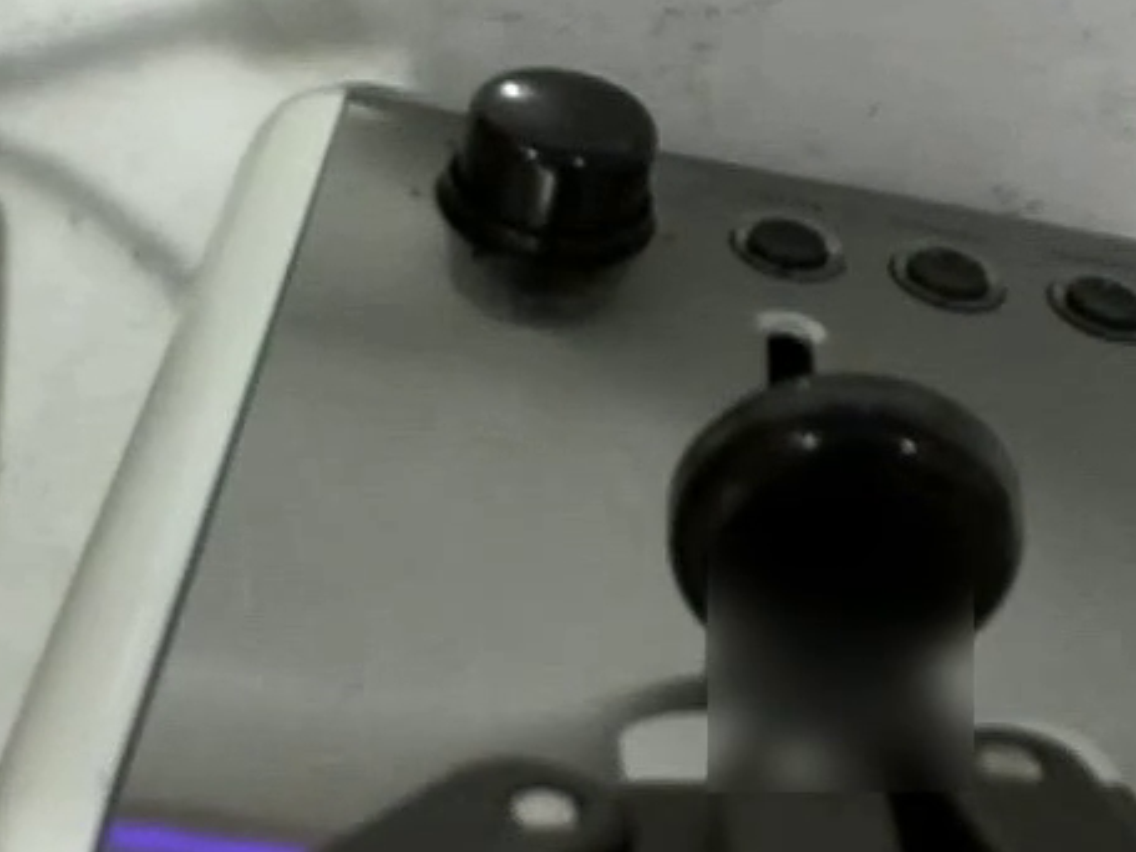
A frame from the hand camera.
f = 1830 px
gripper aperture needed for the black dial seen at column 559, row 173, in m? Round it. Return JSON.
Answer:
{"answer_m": 0.03}
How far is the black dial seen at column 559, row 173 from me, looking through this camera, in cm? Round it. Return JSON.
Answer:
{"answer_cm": 23}
